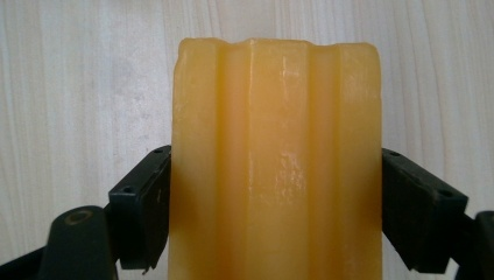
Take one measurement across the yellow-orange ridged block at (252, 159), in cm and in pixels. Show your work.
True span ≈ 6.3 cm
Edges: (173, 159), (380, 159)
Span in the image = 380 - 173 = 207 px
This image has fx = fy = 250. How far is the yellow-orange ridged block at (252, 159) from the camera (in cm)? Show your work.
Distance = focal length · true span / span in the image = 250 · 6.3 / 207 = 7.6 cm
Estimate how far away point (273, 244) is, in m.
0.073
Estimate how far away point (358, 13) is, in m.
0.178
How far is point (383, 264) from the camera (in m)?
0.170
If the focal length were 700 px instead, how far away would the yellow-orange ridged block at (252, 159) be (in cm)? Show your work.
Distance = focal length · true span / span in the image = 700 · 6.3 / 207 = 21.3 cm
